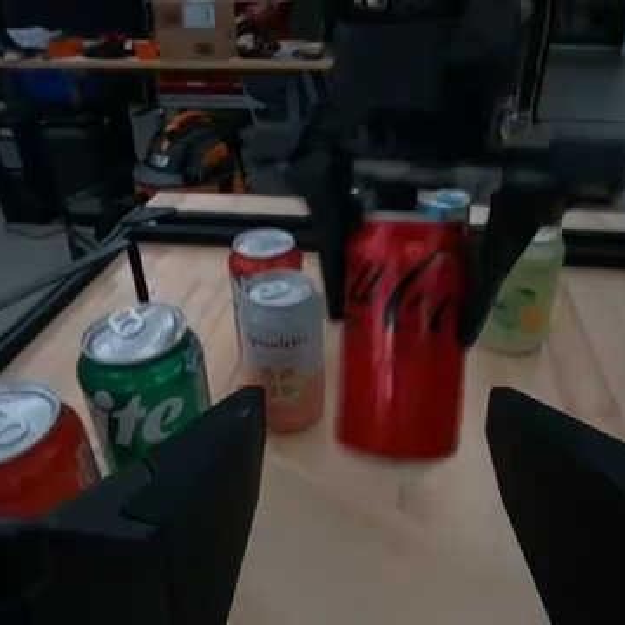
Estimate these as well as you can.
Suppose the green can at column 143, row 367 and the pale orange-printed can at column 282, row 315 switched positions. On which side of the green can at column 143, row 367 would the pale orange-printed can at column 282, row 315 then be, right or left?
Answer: left
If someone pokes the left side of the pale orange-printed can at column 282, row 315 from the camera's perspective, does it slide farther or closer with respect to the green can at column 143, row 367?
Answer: farther
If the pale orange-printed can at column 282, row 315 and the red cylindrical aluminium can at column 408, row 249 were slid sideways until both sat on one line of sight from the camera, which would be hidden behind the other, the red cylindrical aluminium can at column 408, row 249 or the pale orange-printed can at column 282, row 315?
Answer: the pale orange-printed can
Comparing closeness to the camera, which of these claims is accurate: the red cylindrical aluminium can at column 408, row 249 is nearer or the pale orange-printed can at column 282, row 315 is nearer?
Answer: the red cylindrical aluminium can is nearer
